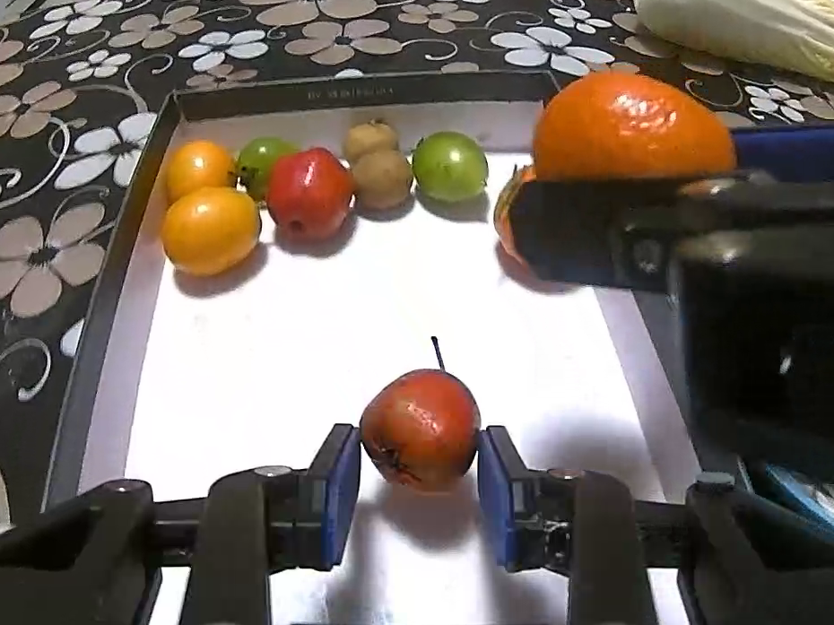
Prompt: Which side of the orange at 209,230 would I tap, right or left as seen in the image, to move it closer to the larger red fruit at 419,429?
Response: Left

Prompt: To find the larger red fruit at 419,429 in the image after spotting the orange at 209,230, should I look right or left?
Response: Right

